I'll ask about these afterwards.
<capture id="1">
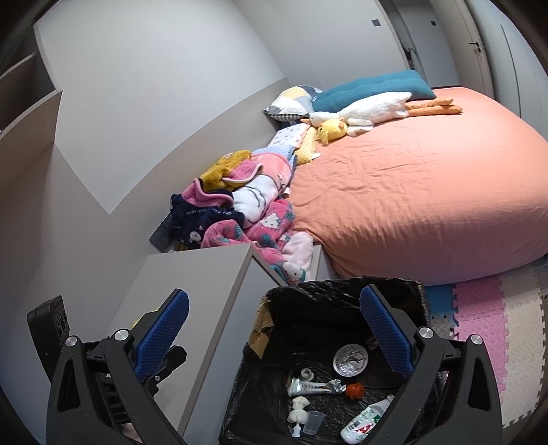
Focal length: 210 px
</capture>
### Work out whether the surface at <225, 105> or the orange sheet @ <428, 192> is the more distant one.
The surface at <225, 105>

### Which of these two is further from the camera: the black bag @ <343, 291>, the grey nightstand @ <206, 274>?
The grey nightstand

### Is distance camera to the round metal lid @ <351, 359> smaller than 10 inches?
No

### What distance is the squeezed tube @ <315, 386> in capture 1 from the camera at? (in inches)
15.5 inches

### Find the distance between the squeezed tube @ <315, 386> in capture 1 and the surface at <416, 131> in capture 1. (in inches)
48.6 inches

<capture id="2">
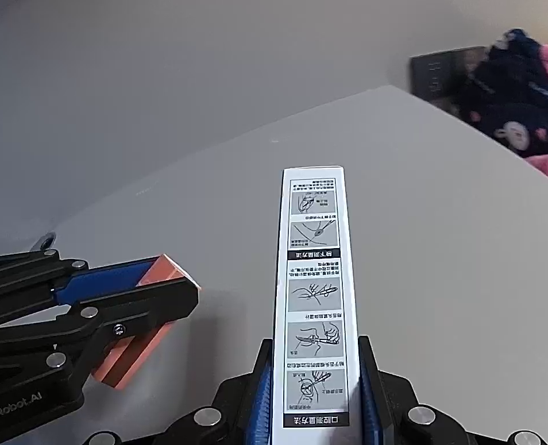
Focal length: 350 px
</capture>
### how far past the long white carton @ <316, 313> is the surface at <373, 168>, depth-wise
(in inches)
9.7 inches

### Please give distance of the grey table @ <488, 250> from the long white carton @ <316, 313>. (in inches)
7.9 inches

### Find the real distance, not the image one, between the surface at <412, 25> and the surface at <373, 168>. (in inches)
11.6 inches

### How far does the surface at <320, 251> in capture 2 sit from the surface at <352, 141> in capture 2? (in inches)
12.2 inches

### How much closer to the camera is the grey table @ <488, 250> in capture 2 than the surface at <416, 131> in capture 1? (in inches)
24.6 inches

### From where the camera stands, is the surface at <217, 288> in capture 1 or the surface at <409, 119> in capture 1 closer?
The surface at <217, 288> in capture 1

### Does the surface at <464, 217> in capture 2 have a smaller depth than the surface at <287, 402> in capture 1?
Yes

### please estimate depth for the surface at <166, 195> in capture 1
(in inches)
30.5 inches

